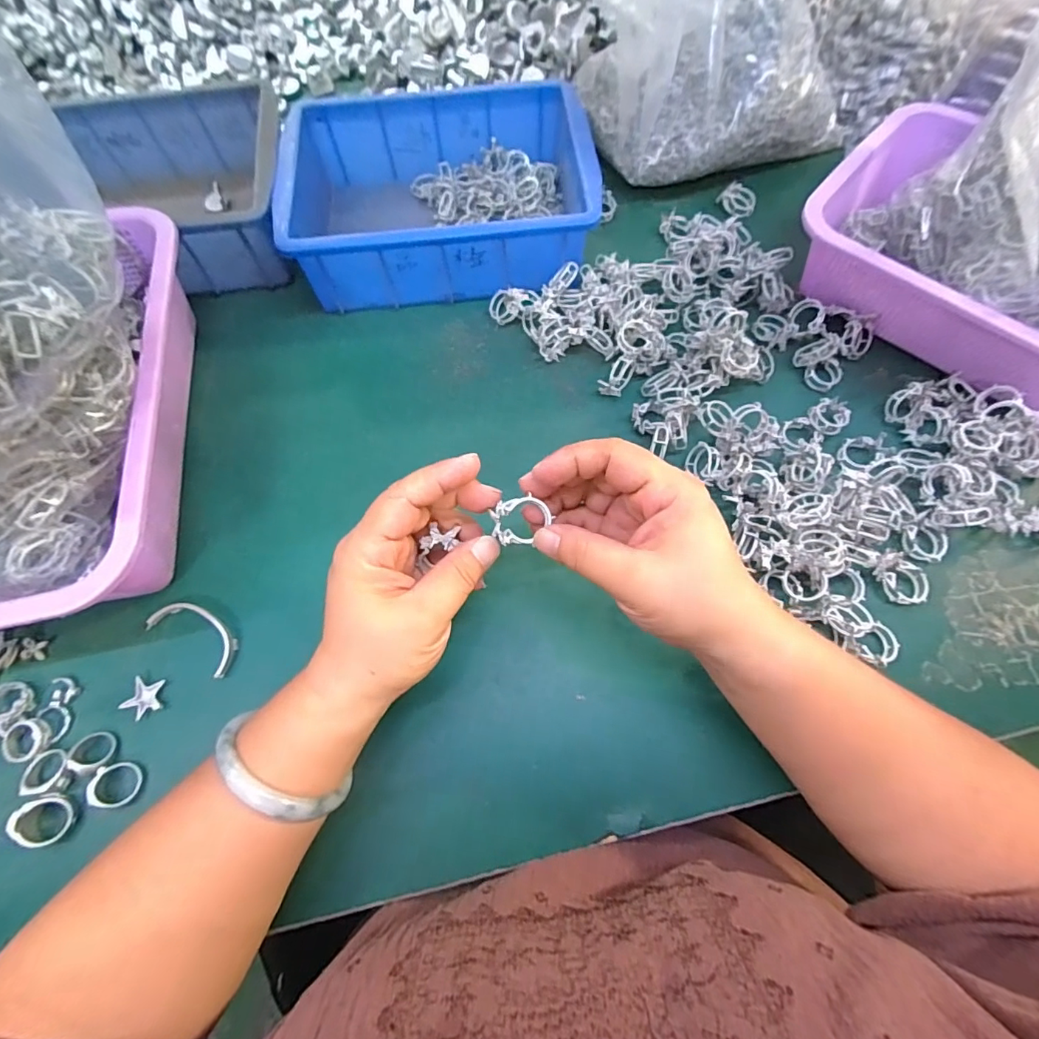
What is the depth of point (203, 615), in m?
0.305
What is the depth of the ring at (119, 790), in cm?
27.6
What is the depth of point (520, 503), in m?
0.240
